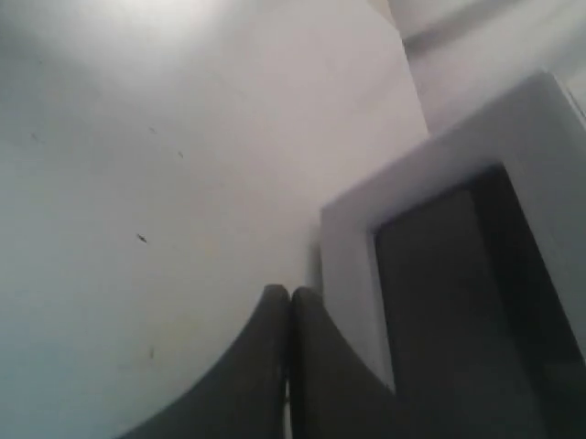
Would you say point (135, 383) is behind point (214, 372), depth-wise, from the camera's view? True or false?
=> True.
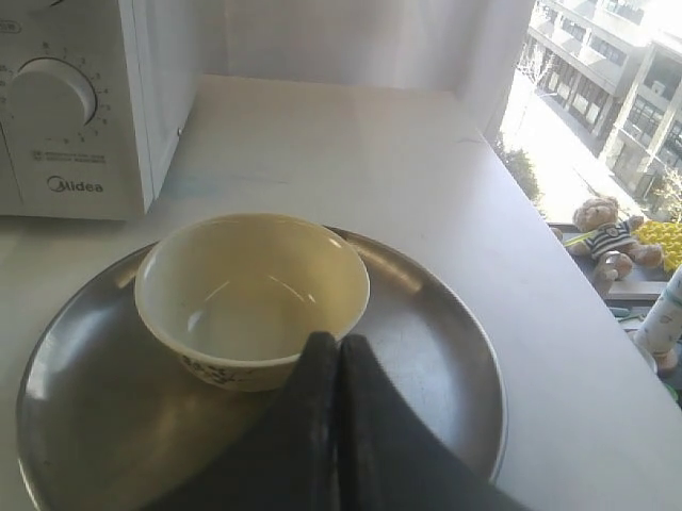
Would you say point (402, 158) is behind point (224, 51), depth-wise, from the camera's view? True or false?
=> False.
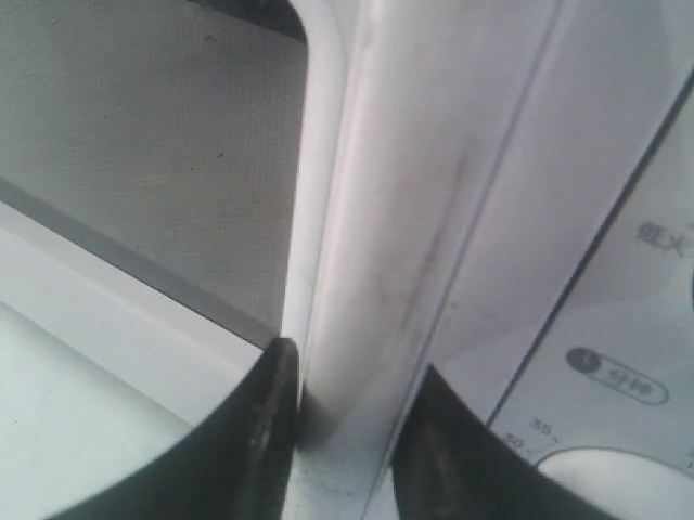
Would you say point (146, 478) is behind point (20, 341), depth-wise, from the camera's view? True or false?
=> False.
